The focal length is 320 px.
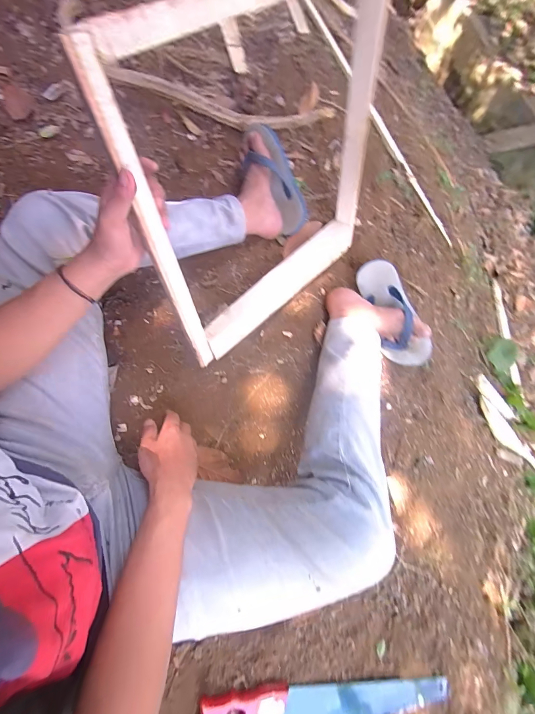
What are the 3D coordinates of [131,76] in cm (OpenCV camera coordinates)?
(-31.0, -63.8, 63.9)

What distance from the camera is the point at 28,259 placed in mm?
377

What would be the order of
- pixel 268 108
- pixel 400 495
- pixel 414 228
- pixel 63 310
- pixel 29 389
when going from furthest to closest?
pixel 414 228
pixel 268 108
pixel 400 495
pixel 29 389
pixel 63 310

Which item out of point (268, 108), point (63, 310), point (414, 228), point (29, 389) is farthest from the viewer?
point (414, 228)

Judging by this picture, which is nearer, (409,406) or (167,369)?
(167,369)

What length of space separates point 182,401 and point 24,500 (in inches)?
11.90

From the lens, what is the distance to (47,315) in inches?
13.33

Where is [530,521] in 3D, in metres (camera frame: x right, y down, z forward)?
(1.107, 0.678, 1.506)

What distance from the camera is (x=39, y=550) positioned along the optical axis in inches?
9.57

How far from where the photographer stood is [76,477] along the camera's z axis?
1.161 feet

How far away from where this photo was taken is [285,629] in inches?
21.58

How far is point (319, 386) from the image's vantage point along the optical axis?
1.793 ft

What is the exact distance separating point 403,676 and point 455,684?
12.2 centimetres

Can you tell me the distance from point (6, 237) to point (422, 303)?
858 mm

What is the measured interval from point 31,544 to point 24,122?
76.3 cm

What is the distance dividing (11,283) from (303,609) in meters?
0.542

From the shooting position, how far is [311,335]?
64.8 cm

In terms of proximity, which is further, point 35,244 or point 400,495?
point 400,495

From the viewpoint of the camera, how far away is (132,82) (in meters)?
0.651

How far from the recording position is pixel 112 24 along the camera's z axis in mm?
227

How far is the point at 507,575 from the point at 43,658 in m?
1.409

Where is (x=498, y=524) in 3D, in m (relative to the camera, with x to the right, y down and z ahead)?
(0.746, 0.533, 1.149)

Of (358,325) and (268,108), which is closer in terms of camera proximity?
(358,325)
